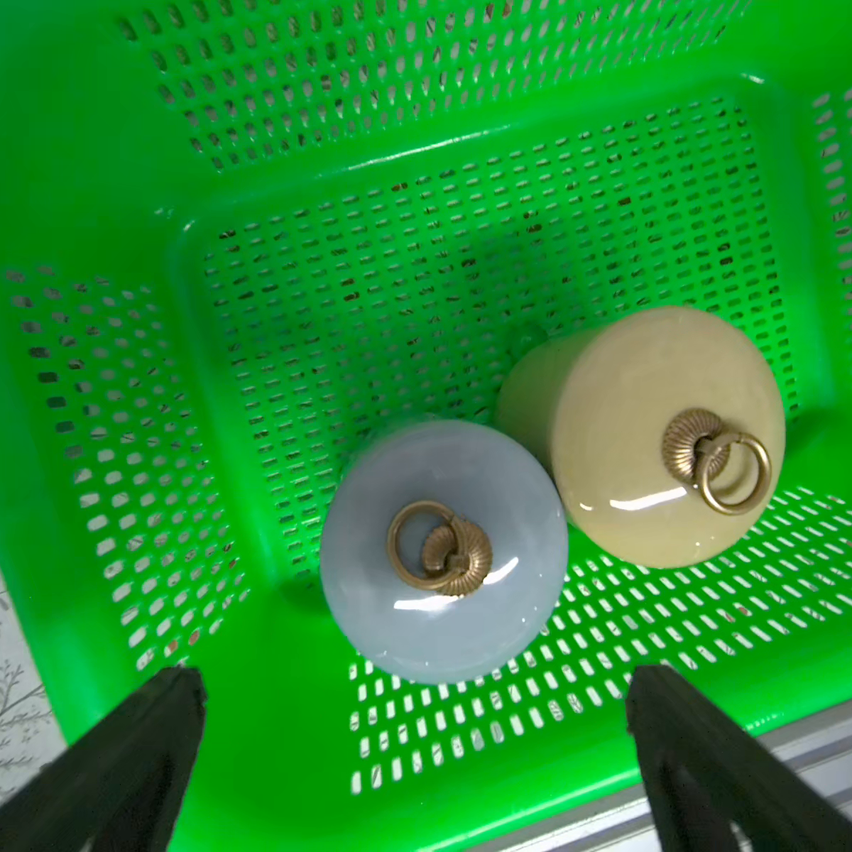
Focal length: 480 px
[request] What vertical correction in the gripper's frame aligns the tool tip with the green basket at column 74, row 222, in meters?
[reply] The up/down move of the end effector in its own frame that lines it up with the green basket at column 74, row 222 is 0.072 m up.
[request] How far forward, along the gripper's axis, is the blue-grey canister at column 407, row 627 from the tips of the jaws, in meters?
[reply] 0.038 m ahead.
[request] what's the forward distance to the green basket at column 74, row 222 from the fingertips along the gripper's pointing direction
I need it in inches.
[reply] About 4.2 in along the axis.
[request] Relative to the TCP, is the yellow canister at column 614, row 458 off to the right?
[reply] Yes
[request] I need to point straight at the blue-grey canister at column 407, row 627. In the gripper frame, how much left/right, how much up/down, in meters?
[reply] It's 0.008 m to the left and 0.026 m down in the gripper's frame.
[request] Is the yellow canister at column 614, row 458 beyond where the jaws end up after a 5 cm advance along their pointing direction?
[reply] Yes
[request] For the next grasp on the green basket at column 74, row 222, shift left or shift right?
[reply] Confirmed: left.
